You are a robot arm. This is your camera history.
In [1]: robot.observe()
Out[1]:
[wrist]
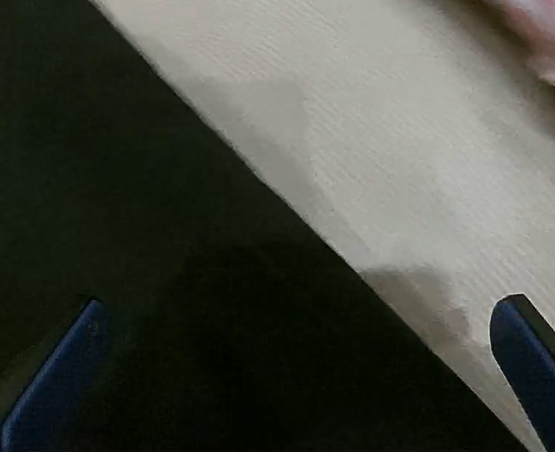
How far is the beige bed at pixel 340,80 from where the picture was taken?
191 mm.
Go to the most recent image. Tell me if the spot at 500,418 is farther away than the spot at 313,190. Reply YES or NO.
NO.
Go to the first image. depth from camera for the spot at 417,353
141 mm.
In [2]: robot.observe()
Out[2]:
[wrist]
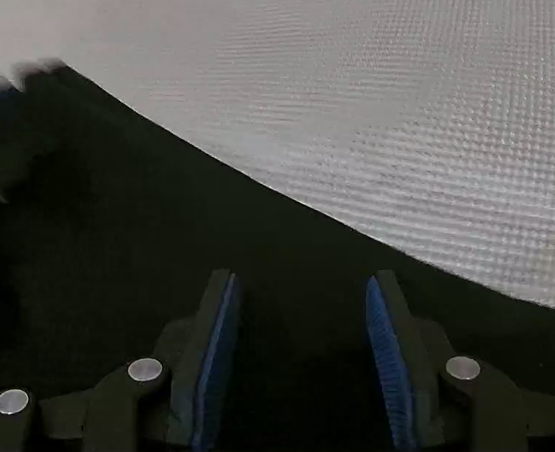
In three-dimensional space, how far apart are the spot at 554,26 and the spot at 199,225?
160 mm.
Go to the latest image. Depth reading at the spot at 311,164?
153 mm.
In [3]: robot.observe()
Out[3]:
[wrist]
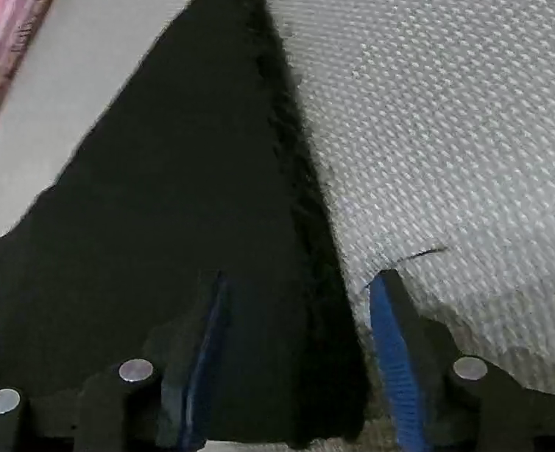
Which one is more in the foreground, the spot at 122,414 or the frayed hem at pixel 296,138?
The spot at 122,414.
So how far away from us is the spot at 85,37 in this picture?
313 mm.
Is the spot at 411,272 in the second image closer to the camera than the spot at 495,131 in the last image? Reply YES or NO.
NO.
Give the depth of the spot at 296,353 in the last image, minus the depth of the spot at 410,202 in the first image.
-36 mm.
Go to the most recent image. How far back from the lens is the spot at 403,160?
117 mm.
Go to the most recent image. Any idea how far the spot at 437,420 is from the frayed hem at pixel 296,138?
100 mm.
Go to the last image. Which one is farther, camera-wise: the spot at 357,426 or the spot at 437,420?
The spot at 357,426.
